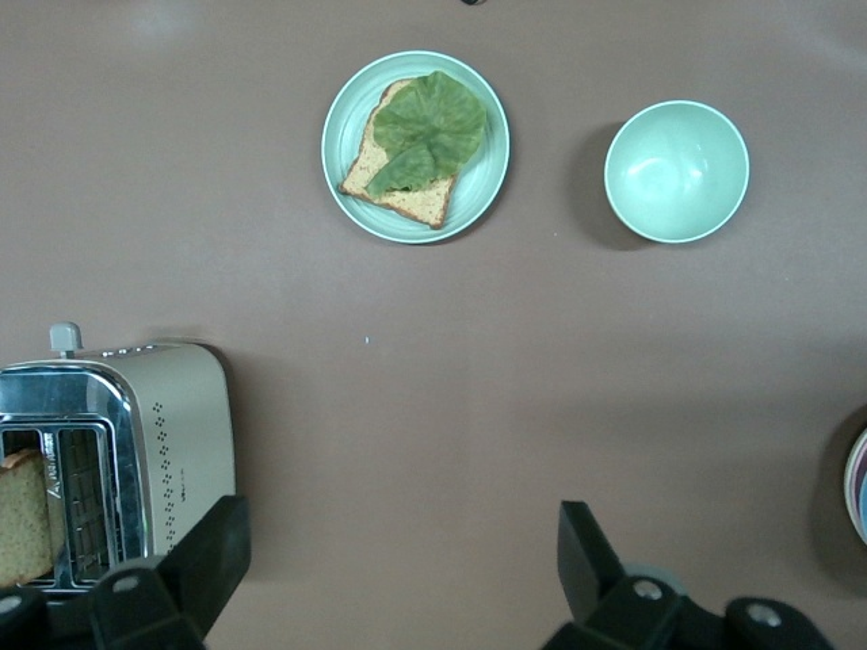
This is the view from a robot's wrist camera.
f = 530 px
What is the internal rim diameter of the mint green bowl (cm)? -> 12.1 cm
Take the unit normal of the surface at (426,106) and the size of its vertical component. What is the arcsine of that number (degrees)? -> 86°
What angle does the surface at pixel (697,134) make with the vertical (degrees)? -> 40°
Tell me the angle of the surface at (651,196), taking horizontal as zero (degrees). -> 3°
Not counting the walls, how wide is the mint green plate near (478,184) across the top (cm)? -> 18.8 cm
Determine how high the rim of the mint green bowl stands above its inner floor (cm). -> 3.9 cm
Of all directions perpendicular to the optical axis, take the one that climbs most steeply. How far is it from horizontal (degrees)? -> 7°
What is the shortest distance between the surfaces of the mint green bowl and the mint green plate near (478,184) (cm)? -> 9.7 cm
